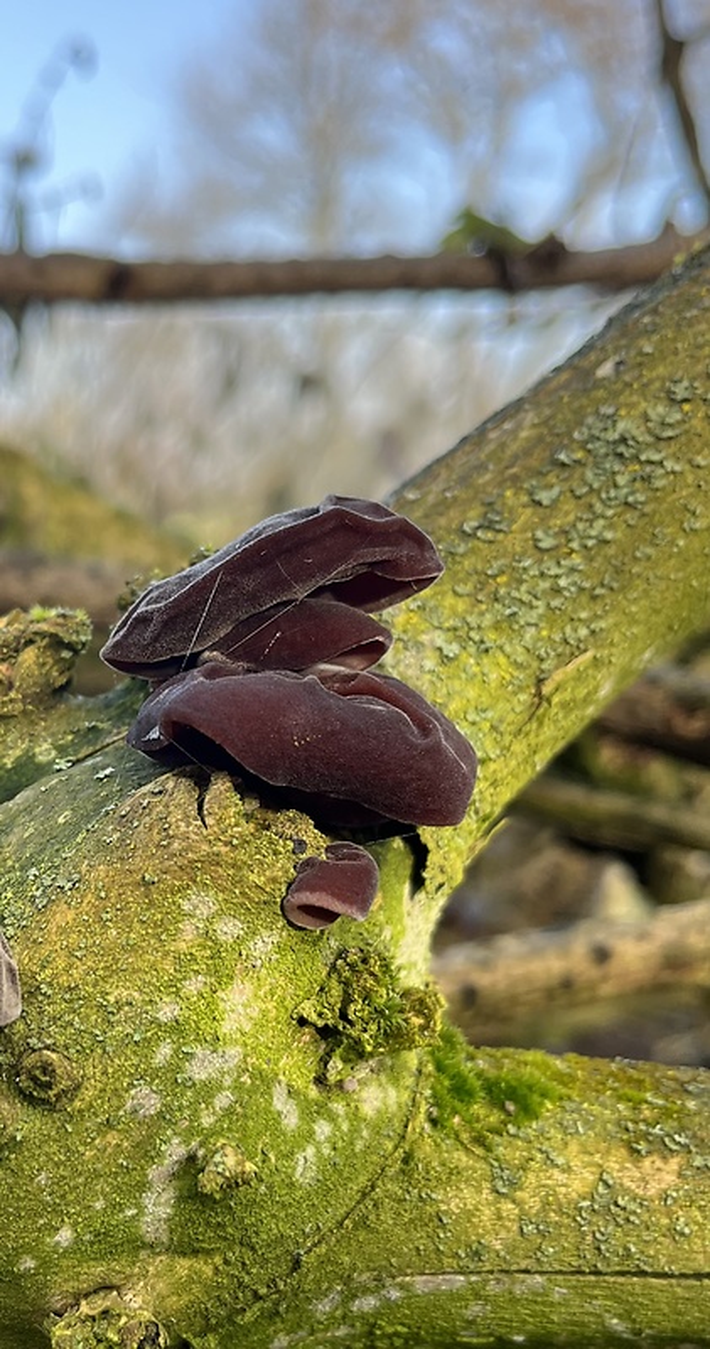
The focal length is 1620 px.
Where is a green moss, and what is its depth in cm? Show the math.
Position in the image: (368, 1010)
Edge pixels: (301, 1024), (441, 999)
Apparent span = sqrt((441 - 301)**2 + (1024 - 999)**2) = 142 px
Actual span ~ 2.9 cm
Distance from the camera = focal length * actual span / apparent span = 1620 * 2.9 / 142 = 33.1 cm
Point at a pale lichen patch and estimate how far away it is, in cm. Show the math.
Position in the image: (162, 1193)
Edge pixels: (150, 1243), (176, 1137)
Apparent span = sqrt((176 - 150)**2 + (1243 - 1137)**2) = 109 px
Actual span ~ 2.1 cm
Distance from the camera = focal length * actual span / apparent span = 1620 * 2.1 / 109 = 31.2 cm
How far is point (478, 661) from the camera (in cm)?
37.1
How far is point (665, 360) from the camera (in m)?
0.387
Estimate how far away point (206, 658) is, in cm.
32.3
